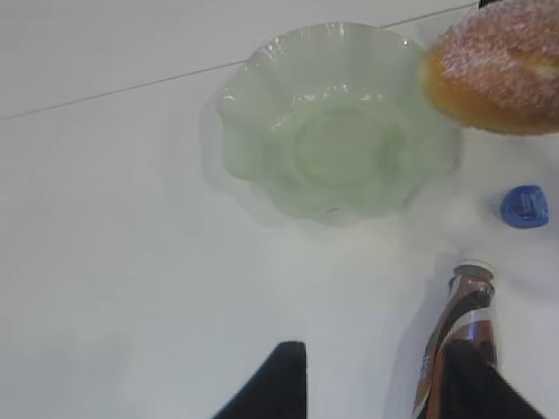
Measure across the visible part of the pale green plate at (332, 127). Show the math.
Real span ~ 18.3 cm
Edge pixels: (335, 23), (341, 208)
Apparent span = sqrt((341 - 335)**2 + (208 - 23)**2) = 185 px
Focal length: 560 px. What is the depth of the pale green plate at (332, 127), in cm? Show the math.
Depth = focal length * real span / apparent span = 560 * 18.3 / 185 = 55.4 cm
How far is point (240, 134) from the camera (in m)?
0.514
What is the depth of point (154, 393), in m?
0.456
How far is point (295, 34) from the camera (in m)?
0.538
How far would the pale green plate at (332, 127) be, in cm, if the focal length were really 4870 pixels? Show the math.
Depth = focal length * real span / apparent span = 4870 * 18.3 / 185 = 481.7 cm
